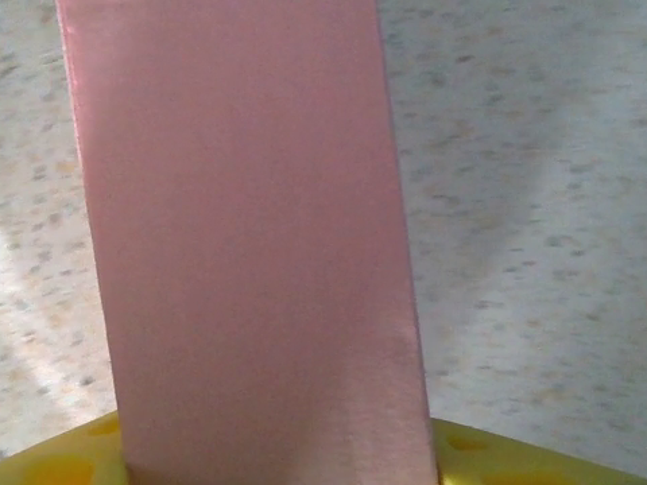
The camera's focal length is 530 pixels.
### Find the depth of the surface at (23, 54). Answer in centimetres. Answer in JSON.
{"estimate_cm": 16.2}

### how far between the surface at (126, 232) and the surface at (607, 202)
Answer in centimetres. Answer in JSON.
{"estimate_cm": 18.1}

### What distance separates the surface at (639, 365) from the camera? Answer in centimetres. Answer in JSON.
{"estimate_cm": 20.0}

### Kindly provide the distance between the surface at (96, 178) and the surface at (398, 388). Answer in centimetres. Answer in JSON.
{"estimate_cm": 4.7}

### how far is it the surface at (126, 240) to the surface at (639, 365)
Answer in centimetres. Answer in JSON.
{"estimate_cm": 20.0}

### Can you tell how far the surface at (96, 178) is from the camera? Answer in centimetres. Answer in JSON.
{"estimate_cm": 6.6}

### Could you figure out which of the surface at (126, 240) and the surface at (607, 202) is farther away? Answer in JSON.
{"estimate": "surface at (607, 202)"}

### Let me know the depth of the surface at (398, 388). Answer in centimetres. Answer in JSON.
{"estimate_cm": 6.9}

